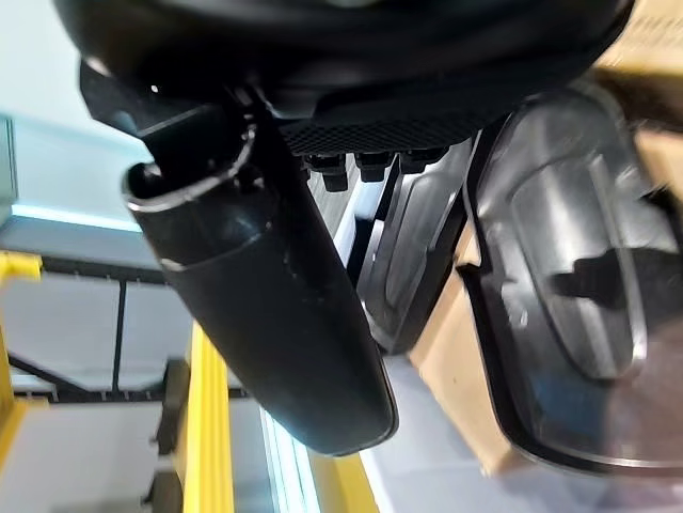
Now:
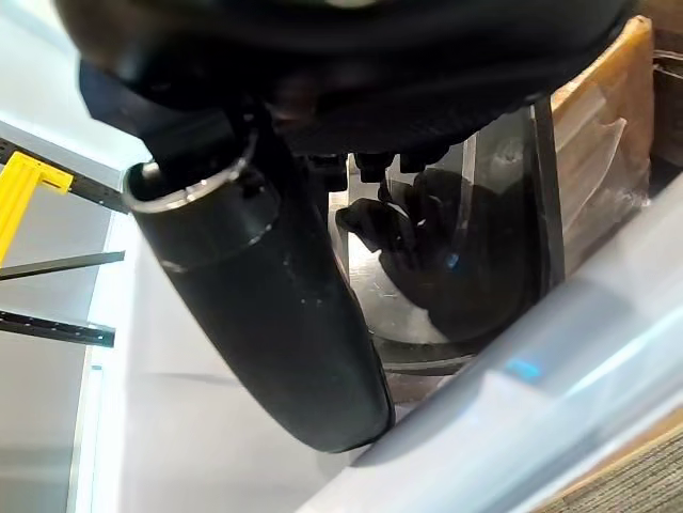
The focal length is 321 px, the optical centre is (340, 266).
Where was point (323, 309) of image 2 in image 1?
on the gripper
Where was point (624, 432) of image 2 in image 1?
out of view
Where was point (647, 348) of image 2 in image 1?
out of view
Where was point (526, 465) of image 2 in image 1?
out of view
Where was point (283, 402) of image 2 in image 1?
on the gripper
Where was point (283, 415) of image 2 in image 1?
on the gripper
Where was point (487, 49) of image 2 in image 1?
on the gripper
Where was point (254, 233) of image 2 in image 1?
on the gripper
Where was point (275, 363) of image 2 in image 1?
on the gripper
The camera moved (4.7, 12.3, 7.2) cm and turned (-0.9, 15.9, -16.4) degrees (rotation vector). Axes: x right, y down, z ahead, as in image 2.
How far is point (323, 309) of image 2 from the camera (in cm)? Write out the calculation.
Match in image 1: it moves with the camera, so can't triangulate
Depth ≈ 6.7 cm
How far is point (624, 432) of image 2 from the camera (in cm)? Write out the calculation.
Match in image 1: out of view, so can't triangulate
Depth ≈ 7.1 cm
